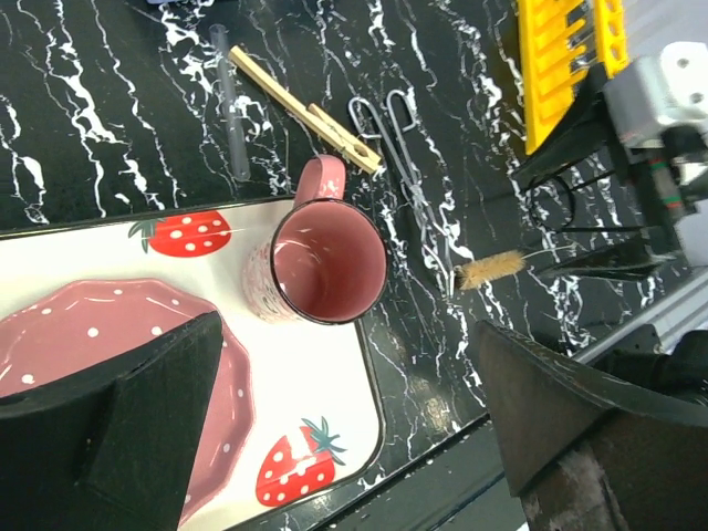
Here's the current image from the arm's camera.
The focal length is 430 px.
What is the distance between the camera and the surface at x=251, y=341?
37.7 centimetres
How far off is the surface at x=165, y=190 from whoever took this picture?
37.1 centimetres
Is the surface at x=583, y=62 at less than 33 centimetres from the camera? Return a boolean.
false
